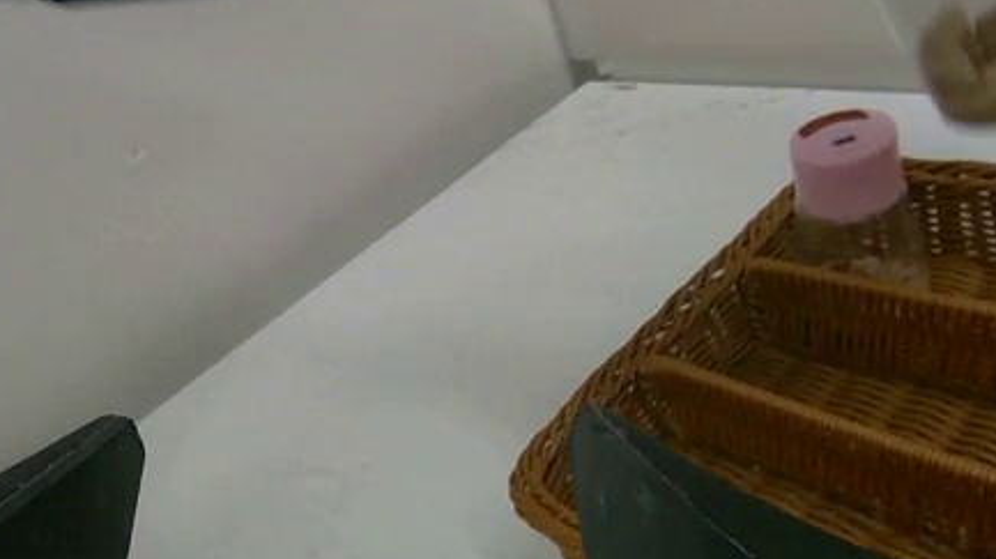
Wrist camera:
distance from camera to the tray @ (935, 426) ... 40.6 centimeters
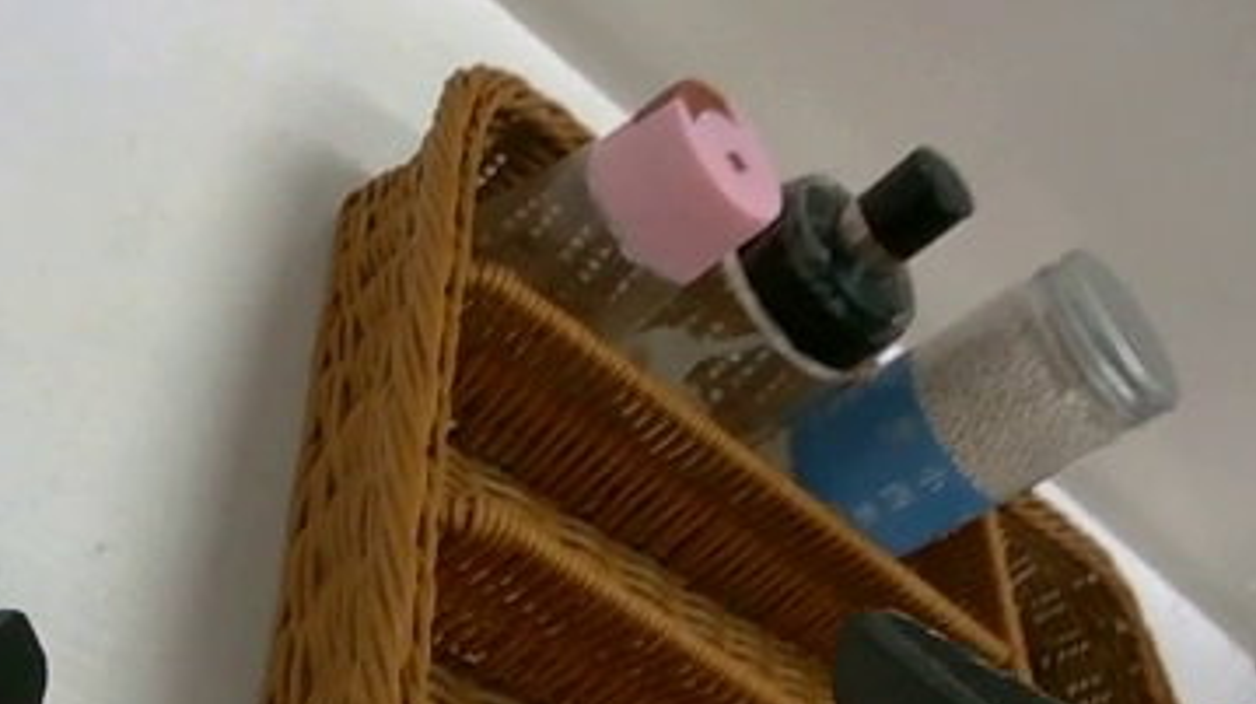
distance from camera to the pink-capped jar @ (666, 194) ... 36.8 centimeters
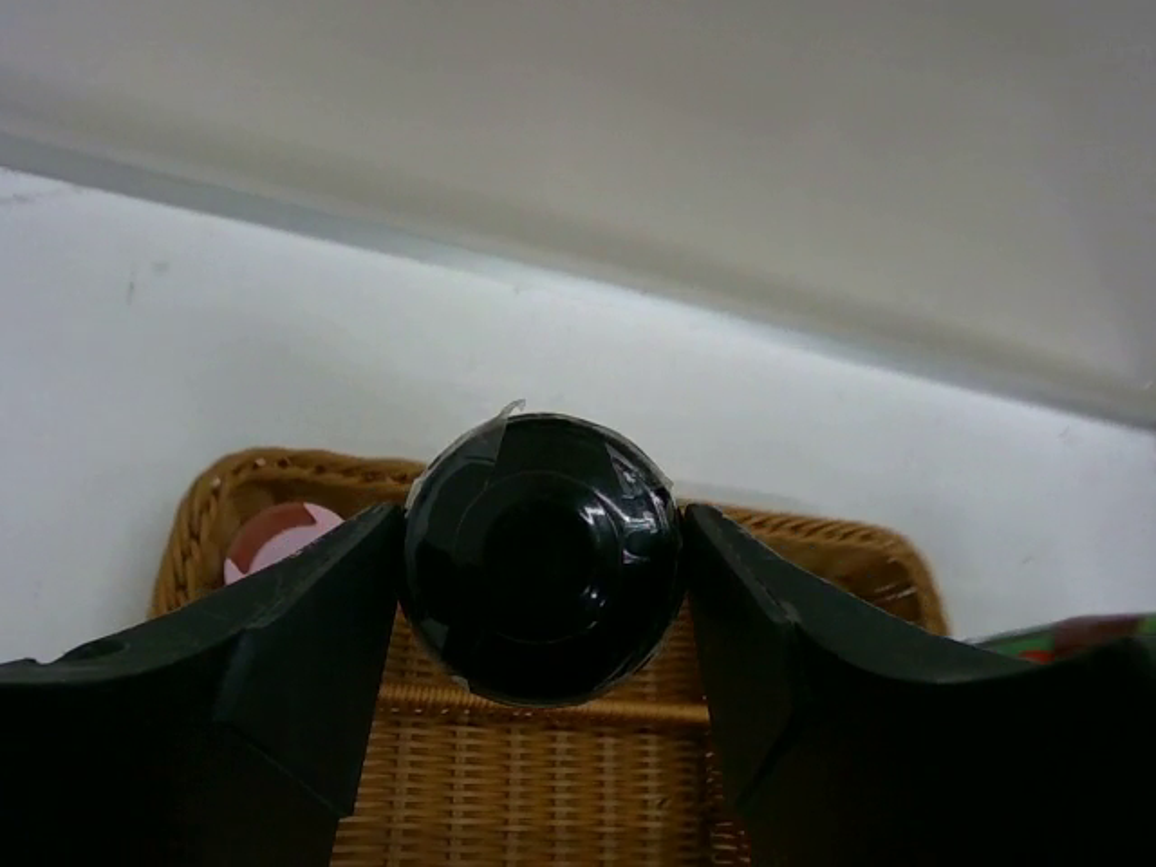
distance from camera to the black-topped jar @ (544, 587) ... 12.7 centimeters
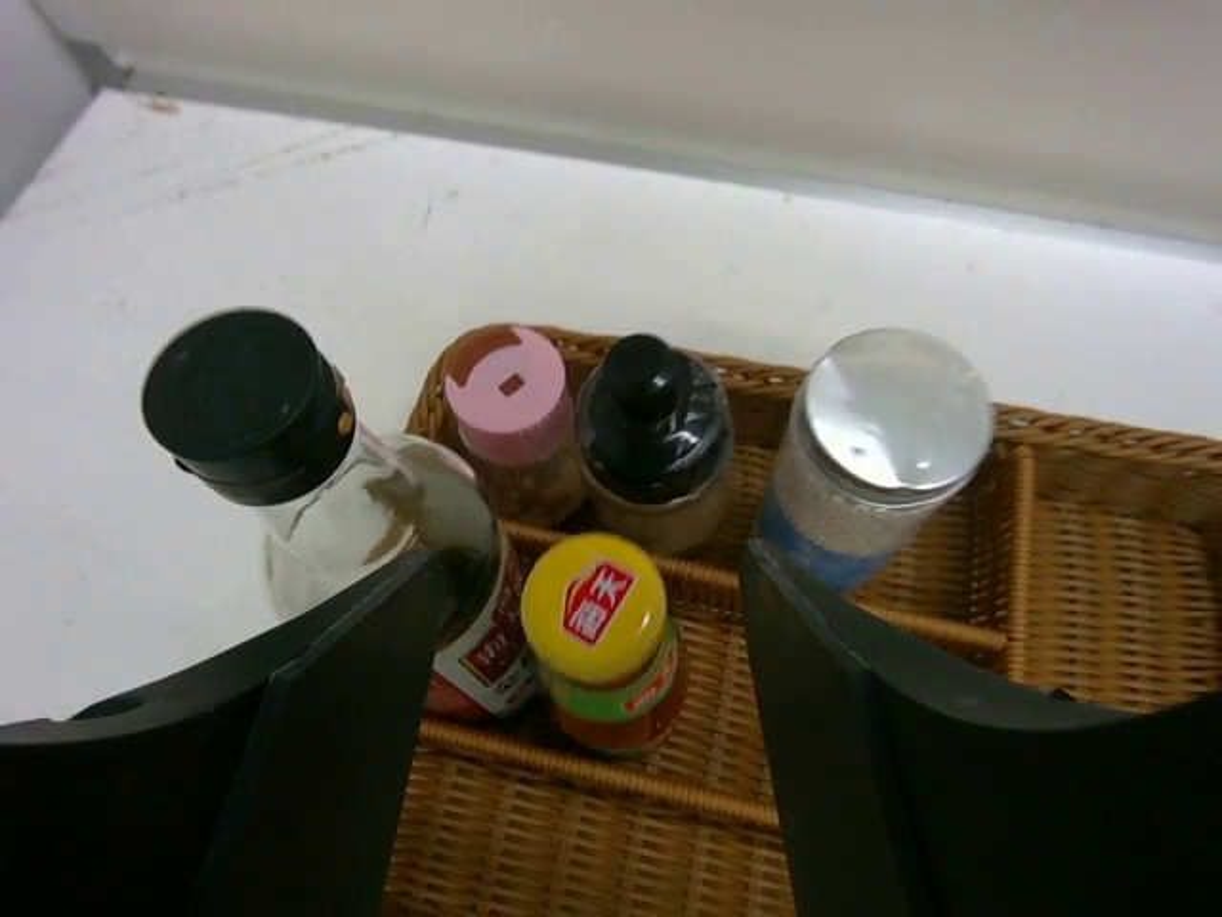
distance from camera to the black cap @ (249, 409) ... 12.8 centimeters
